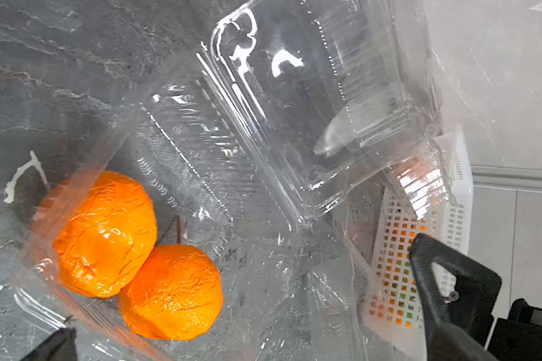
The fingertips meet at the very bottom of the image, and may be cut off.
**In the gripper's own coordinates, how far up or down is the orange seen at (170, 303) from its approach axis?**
down by 0.063 m

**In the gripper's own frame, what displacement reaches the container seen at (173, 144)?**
left by 0.057 m; down by 0.022 m; forward by 0.163 m

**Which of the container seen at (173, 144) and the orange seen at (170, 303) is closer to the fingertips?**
orange

